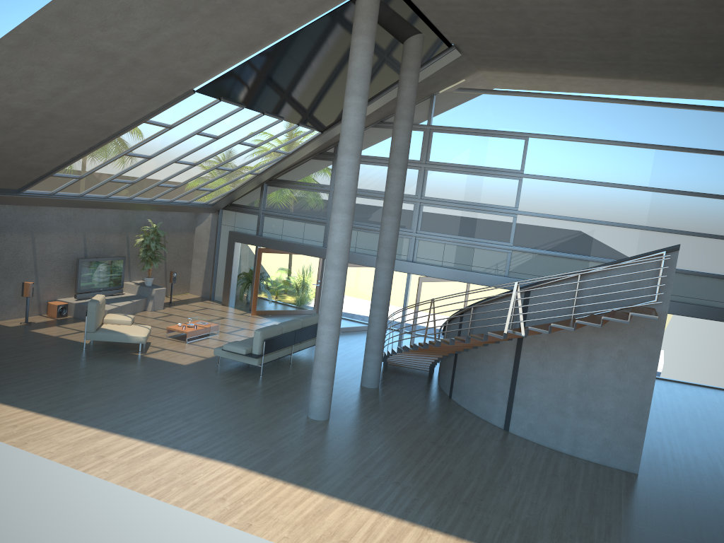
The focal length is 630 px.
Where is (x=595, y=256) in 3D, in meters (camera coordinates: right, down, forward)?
(5.55, -0.36, 14.89)

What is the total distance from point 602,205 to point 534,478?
7846 millimetres

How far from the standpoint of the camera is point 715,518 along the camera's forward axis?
8.60m

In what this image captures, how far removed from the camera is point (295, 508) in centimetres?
747

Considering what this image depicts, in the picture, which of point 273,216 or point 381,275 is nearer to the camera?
point 381,275

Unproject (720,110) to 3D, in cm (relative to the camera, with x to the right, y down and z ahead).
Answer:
(799, -358, 1396)

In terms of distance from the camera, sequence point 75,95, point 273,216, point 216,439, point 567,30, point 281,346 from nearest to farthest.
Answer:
1. point 216,439
2. point 75,95
3. point 567,30
4. point 281,346
5. point 273,216

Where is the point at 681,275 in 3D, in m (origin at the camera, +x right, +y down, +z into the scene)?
(7.39, 0.09, 14.49)

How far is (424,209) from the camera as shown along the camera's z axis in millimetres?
16076

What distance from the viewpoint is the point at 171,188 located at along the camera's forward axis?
15899 millimetres

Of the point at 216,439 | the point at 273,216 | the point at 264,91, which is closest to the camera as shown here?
the point at 216,439

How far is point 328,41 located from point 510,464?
7.60m

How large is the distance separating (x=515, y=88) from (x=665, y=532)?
12.0 m

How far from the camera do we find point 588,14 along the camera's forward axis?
1015 cm

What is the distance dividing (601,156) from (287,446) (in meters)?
10.1

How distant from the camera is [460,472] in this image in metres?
9.07

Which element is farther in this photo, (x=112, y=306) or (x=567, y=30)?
(x=112, y=306)

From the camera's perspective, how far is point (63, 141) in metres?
11.2

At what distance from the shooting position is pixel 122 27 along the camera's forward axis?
8.47 metres

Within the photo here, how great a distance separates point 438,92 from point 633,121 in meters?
4.64

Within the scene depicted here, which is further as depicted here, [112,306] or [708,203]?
[112,306]

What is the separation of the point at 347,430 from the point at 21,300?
29.8ft

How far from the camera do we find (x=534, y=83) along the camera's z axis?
51.8 feet
